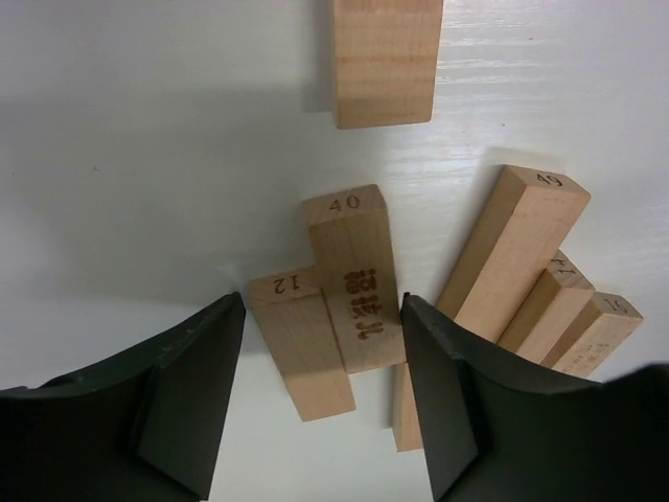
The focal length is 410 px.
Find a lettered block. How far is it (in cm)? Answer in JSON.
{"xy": [533, 208], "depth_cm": 12.3}
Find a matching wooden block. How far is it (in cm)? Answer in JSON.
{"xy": [384, 39], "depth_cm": 8.9}
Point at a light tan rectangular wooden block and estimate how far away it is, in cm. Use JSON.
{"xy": [286, 300], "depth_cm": 13.4}
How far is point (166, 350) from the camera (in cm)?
9.2
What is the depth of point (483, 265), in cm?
13.1
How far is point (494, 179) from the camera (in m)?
0.132
